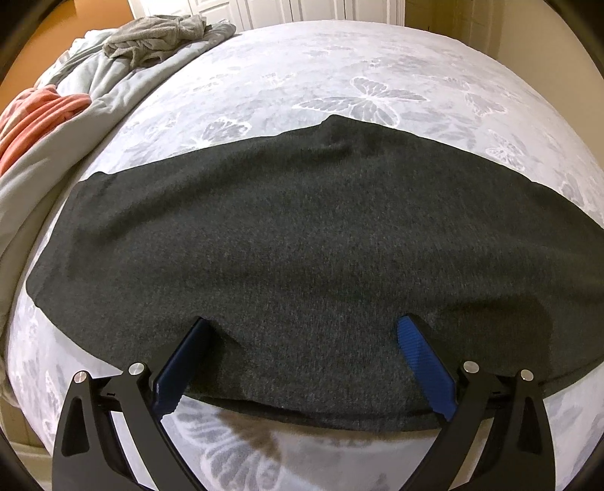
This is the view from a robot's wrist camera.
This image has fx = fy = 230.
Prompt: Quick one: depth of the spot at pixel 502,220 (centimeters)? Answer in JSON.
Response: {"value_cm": 12.7}

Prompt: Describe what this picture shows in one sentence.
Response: Two black gripper jaws with blue pads reach toward a dark grey piece of fabric spread out on a pale, patterned bed, with more cloth heaped to the left.

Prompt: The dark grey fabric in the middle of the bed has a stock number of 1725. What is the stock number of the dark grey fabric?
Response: It is 1725.

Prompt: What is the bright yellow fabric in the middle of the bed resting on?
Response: The fabric in the middle is dark grey, not yellow, and it rests on a pale patterned cover.

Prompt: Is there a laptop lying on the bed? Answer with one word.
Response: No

